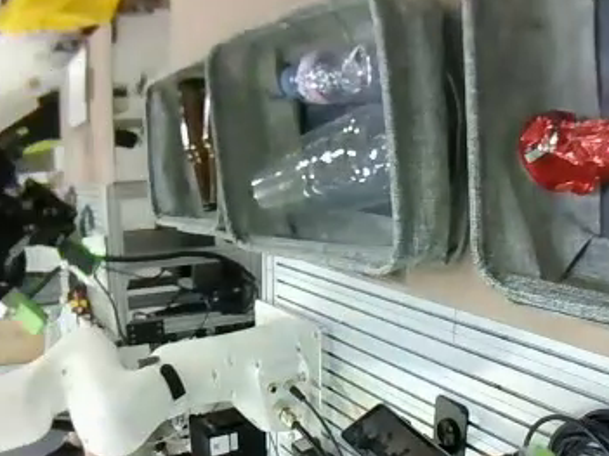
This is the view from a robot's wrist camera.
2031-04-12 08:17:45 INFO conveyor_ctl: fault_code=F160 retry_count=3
Prompt: Estimate how far from the lens the point near (523, 85) is. Report lengths in inches. Just the number.
Response: 15.2

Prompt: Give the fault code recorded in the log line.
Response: The fault code is F160.

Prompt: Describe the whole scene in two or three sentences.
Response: Grey fabric bins sit in a row on a tan surface, holding items such as clear plastic bottles, a crumpled shiny red item and something brown and glossy. Beside them are a white robot arm, black cables and a slatted white surface with a dark phone-like device on it. The view is turned on its side, with a cluttered room in the background.

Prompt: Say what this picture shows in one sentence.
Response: A sideways view of a robotics workspace shows grey fabric bins holding clear plastic bottles and other items, next to a white robot arm.

